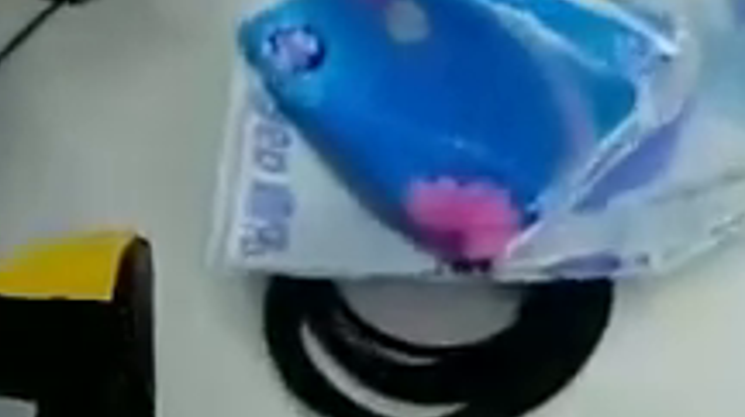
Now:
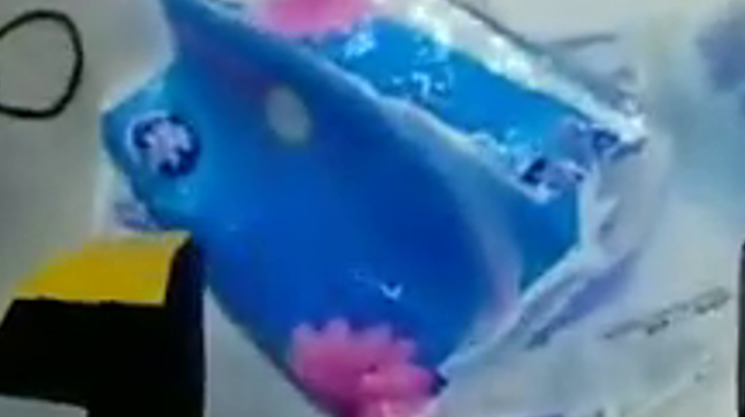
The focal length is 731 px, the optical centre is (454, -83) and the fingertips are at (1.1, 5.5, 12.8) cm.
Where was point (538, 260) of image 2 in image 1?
[606, 127]
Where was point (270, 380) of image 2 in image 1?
[376, 230]
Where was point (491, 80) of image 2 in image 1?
[571, 7]
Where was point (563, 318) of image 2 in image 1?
[620, 184]
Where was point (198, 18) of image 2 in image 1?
out of view
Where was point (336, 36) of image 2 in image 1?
out of view
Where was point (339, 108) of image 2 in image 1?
[457, 14]
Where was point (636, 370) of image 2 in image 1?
[676, 225]
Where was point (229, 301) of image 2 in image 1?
[345, 168]
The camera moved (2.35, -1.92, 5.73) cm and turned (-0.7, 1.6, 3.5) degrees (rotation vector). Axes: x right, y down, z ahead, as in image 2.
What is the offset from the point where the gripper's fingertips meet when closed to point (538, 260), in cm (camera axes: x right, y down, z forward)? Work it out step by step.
Same point in image 1: (606, 127)
Lens distortion: too large to triangulate
Estimated depth ≈ 13.8 cm
Right of the camera ≈ 1.7 cm
Down from the camera ≈ 7.1 cm
From the fingertips = (right, down, depth) - fingertips = (1.7, 7.1, 13.8) - (1.1, 5.5, 12.8) = (0.6, 1.6, 1.0) cm
Between the fingers? maybe
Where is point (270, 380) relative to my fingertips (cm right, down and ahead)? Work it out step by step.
Same point in image 1: (376, 230)
Lens distortion: too large to triangulate
Estimated depth ≈ 14.8 cm
Right of the camera ≈ -4.5 cm
Down from the camera ≈ 11.3 cm
From the fingertips = (right, down, depth) - fingertips = (-4.5, 11.3, 14.8) - (1.1, 5.5, 12.8) = (-5.6, 5.8, 2.0) cm
Between the fingers? no
